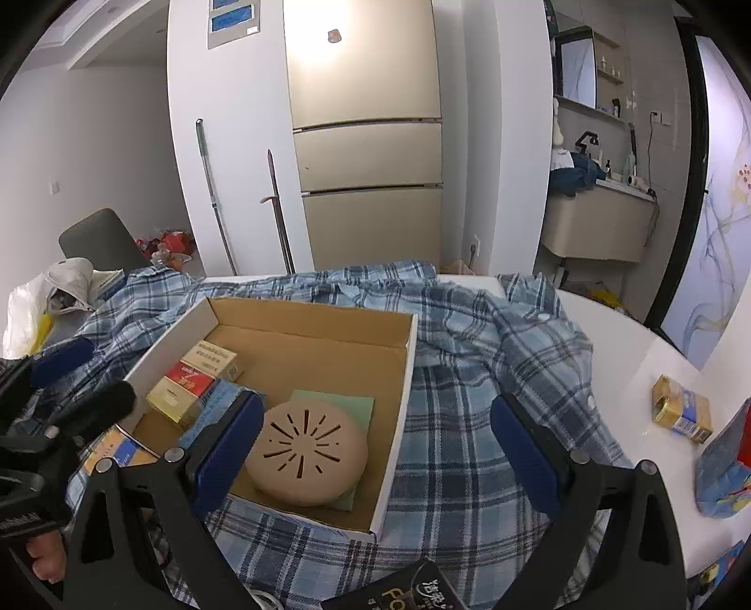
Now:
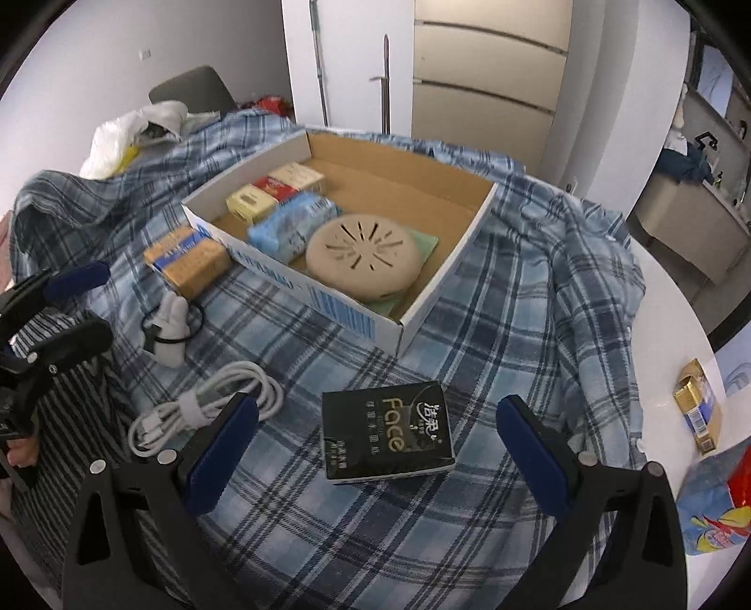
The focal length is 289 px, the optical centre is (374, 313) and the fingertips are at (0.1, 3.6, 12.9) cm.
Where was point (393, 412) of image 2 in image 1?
[396, 601]
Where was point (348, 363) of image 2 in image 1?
[331, 561]
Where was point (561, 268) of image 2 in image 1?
[507, 381]
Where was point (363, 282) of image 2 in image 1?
[315, 489]
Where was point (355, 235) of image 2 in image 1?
[289, 432]
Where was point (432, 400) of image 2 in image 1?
[428, 577]
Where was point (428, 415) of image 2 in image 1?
[430, 591]
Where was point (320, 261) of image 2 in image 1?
[263, 474]
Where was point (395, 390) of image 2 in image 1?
[390, 581]
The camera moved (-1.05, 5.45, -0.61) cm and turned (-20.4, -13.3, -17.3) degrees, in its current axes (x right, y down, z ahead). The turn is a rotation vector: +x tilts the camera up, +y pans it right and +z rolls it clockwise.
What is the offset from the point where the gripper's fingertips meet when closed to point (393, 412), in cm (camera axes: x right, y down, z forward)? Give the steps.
Match in image 1: (396, 601)
Lens distortion: too large to triangulate
Depth by eye ≈ 13.7 cm
Right of the camera ≈ 0.9 cm
Down from the camera ≈ 4.9 cm
From the fingertips = (right, down, depth) − fingertips = (0.9, 4.9, 13.7) − (0.1, 3.6, 12.9) = (0.8, 1.3, 0.8) cm
Between the fingers? maybe
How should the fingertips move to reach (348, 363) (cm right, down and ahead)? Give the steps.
Match in image 1: (331, 561)
Lens distortion: too large to triangulate
Depth by eye ≈ 17.6 cm
Right of the camera = (x − centre x) × depth ÷ focal length = (348 − 374) × 17.6 ÷ 289 = -1.6 cm
Down from the camera = (y − centre y) × depth ÷ focal length = (363 − 313) × 17.6 ÷ 289 = 3.0 cm
From the fingertips = (right, down, depth) − fingertips = (-1.6, 3.0, 17.6) − (0.1, 3.6, 12.9) = (-1.7, -0.6, 4.7) cm
Between the fingers? no
